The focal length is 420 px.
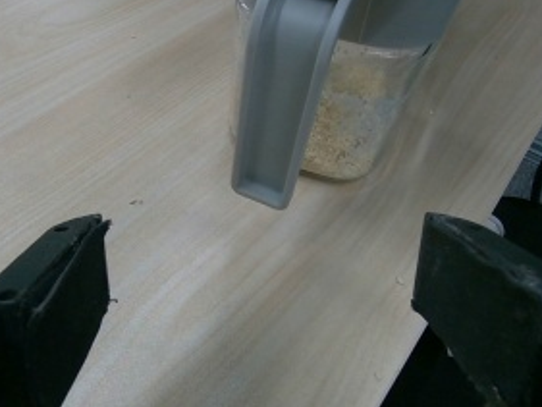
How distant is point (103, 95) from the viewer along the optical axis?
8.27 inches

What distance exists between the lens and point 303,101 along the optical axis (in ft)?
0.399

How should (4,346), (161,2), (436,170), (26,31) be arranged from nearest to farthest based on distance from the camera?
(4,346) < (436,170) < (26,31) < (161,2)

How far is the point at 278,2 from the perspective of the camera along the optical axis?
4.36 inches

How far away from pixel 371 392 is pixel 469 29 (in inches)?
9.84

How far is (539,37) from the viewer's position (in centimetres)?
29.0

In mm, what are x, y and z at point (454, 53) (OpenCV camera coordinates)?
(112, -93, 269)

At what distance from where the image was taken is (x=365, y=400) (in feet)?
0.454

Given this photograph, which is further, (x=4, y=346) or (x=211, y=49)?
(x=211, y=49)

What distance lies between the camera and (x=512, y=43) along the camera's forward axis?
0.928 ft

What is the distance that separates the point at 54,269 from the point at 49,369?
1.7 centimetres

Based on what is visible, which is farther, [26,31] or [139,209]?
[26,31]

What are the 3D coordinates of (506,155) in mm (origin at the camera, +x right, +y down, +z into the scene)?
(115, -24, 218)

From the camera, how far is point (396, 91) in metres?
0.155

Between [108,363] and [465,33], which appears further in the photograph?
[465,33]

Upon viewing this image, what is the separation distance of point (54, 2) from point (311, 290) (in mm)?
245

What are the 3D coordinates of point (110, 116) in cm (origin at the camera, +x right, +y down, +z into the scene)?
(-8.0, -4.3, 20.1)

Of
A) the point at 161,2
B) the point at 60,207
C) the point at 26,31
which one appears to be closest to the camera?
the point at 60,207

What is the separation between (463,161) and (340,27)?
129 millimetres

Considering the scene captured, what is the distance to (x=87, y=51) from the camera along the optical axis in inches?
9.08

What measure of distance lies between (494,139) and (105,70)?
20.8cm

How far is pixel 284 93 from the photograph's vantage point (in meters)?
0.122

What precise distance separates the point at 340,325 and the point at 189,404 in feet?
0.193
